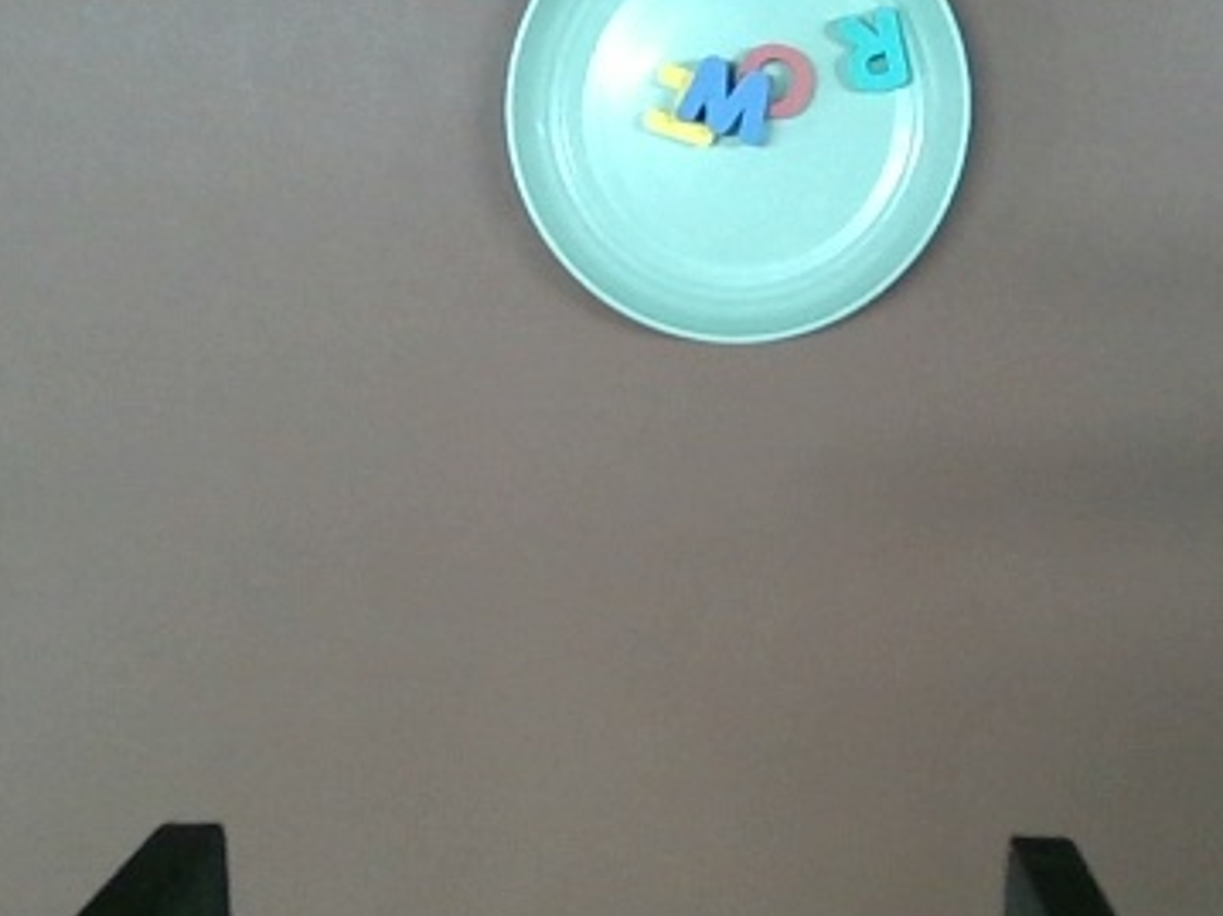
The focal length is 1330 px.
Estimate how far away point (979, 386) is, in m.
0.615
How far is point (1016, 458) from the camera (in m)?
0.622
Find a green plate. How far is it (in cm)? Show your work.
Location: (764, 233)
Endpoints: (509, 107), (969, 107)
Span in pixels = 969 - 509 = 460 px
Physical span: about 19.9 cm
Distance from the camera = focal length * physical span / span in pixels = 1330 * 19.9 / 460 = 57.5 cm
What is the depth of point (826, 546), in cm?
63.4
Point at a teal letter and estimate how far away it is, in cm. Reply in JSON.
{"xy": [877, 66], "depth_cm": 57.7}
